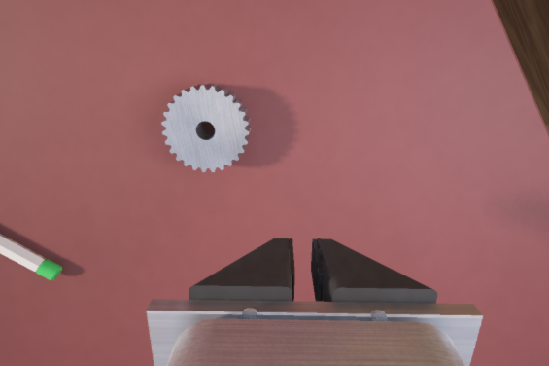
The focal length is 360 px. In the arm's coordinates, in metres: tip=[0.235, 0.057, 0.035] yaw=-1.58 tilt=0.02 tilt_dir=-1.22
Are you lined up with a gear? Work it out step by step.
Gear: at (194, 135)
Where the gripper would land: (291, 184)
Error right in the image ≈ -0.054 m
Error up in the image ≈ 0.034 m
Image right, in the arm's axes = (cos(yaw), sin(yaw)) = (cos(-1.58), sin(-1.58)) = (-0.009, -1.000)
Image up, in the arm's axes = (-sin(yaw), cos(yaw)) = (1.000, -0.009)
Move = error right * image right + error up * image up = -0.054 * (-0.009, -1.000) + 0.034 * (1.000, -0.009) = (0.034, 0.054) m
New position = tip + move = (0.235, 0.057) + (0.034, 0.054) = (0.269, 0.111) m
Length of the move = sqrt(0.034^2 + 0.054^2) = 0.064 m
Lined up (within 0.02 m)? 0.064 >= 0.02, so no
